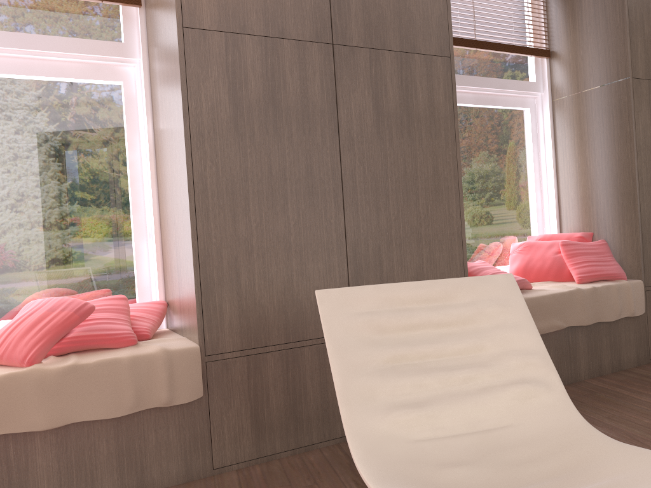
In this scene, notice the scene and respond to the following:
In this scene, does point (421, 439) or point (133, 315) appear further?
point (133, 315)

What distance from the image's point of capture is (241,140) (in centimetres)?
235

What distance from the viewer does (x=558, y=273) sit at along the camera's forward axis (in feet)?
11.8

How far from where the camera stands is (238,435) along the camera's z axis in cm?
232

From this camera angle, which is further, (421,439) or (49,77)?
(49,77)

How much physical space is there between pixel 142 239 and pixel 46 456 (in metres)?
1.15

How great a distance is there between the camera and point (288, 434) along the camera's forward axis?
7.93ft

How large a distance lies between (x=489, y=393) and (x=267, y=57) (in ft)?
5.32

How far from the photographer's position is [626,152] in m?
3.58

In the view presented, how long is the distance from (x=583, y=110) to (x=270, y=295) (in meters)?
2.70

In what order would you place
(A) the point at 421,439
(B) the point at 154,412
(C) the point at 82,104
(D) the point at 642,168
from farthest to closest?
1. (D) the point at 642,168
2. (C) the point at 82,104
3. (B) the point at 154,412
4. (A) the point at 421,439

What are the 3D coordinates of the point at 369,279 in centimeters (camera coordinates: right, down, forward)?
(20, 16, 262)

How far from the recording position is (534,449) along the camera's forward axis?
1.54 meters

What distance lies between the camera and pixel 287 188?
2.44 meters

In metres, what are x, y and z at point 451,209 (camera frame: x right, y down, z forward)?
(0.63, -0.18, 2.85)

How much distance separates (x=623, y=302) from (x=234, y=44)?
2.72 meters

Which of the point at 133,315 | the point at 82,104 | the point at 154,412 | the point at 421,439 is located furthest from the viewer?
the point at 82,104

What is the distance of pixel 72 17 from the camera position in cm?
267

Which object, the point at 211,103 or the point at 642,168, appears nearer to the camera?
the point at 211,103

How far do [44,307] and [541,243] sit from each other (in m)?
3.02

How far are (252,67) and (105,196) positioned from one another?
101 cm

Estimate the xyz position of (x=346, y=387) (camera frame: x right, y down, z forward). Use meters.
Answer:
(0.06, 0.40, 1.58)

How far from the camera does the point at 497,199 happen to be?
3956 millimetres
